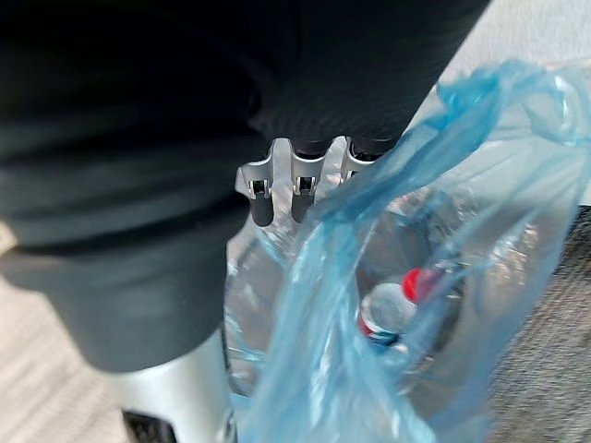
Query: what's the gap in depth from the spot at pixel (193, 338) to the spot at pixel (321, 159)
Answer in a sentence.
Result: It's 2.1 inches deeper.
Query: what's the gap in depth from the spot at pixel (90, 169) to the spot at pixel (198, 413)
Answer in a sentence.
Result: It's 1.4 inches deeper.
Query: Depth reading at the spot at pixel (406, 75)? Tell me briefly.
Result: Around 2.9 inches.
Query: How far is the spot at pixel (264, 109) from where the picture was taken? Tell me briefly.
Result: Roughly 2.8 inches.
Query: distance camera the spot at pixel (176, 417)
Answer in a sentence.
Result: It's roughly 3.4 inches from the lens.
